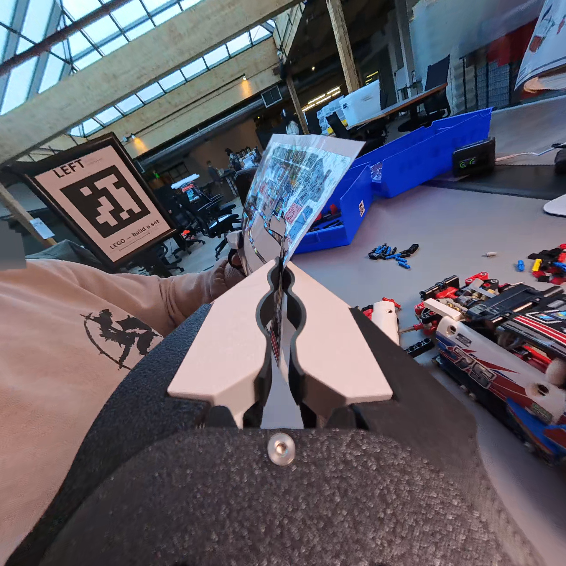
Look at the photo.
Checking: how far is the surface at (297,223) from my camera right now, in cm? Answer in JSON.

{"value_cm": 14}

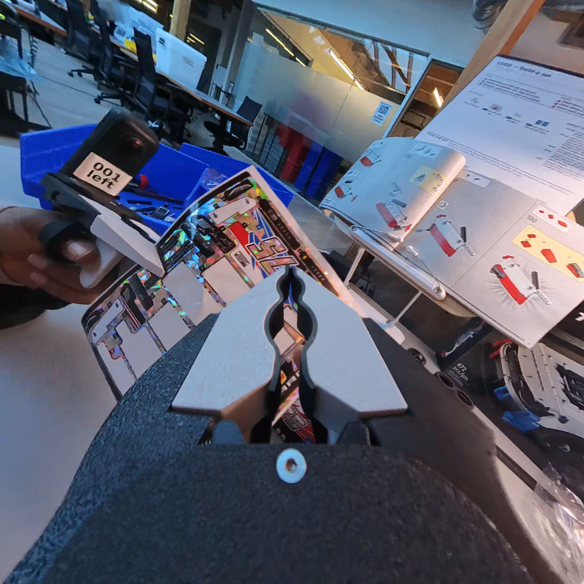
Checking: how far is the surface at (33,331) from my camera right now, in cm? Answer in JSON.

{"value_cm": 25}

